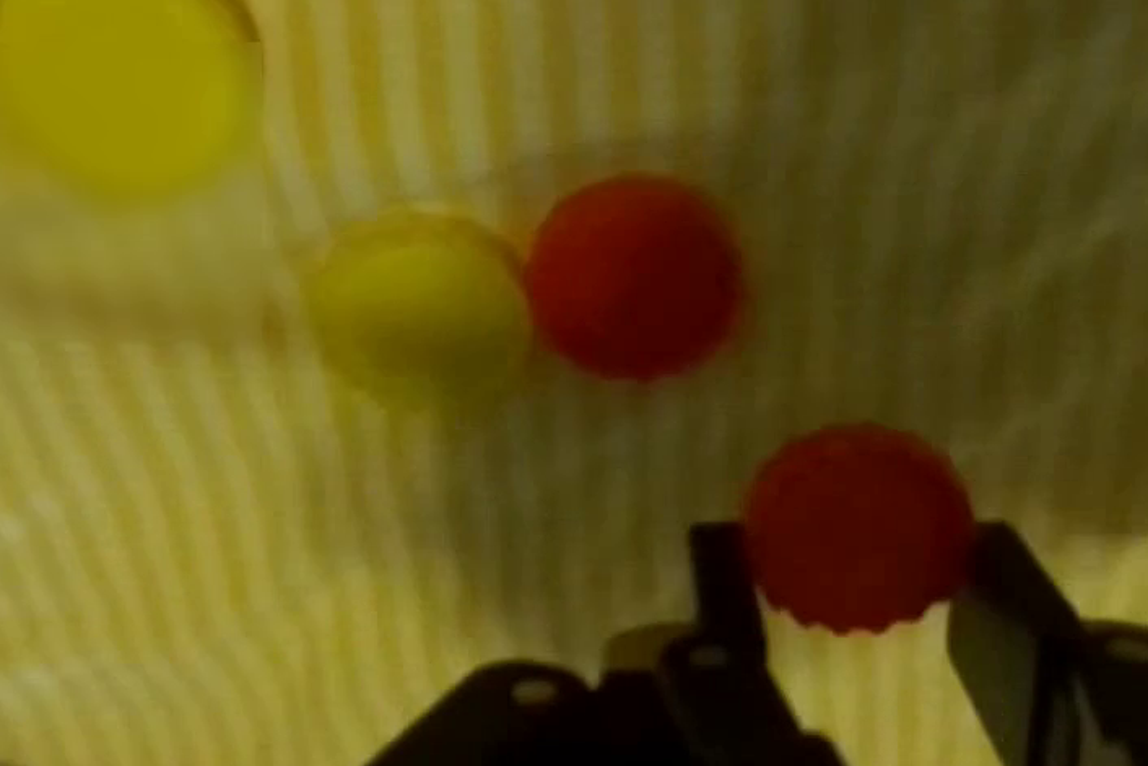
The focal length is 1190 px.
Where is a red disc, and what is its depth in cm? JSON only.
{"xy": [857, 521], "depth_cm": 15.8}
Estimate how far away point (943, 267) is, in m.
0.168
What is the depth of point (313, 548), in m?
0.202
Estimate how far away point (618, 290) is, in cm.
16.4
